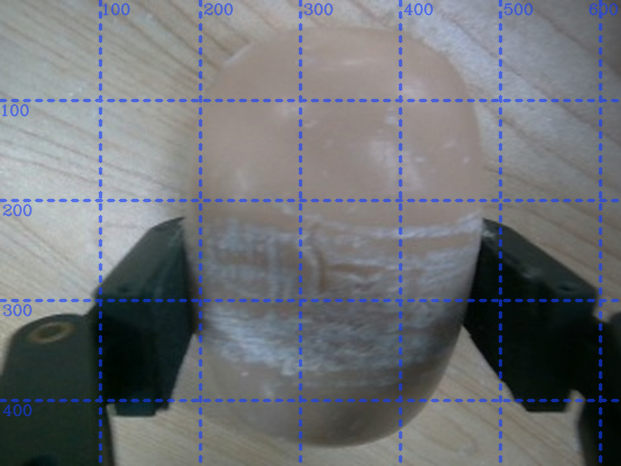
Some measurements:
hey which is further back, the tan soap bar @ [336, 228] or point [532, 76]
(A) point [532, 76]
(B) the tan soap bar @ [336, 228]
(A)
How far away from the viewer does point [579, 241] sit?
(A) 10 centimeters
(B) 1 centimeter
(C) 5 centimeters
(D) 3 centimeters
(A)
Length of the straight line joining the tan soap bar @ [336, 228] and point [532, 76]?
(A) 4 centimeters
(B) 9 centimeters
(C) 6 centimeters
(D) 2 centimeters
(C)
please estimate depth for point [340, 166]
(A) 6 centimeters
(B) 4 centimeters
(A)
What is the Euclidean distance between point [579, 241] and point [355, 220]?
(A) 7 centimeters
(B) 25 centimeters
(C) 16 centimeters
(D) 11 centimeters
(A)
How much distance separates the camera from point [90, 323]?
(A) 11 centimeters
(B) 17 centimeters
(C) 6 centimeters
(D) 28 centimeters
(C)
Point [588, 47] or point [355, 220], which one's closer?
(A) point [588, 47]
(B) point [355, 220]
(B)
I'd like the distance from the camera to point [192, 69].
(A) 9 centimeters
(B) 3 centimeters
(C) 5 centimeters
(A)
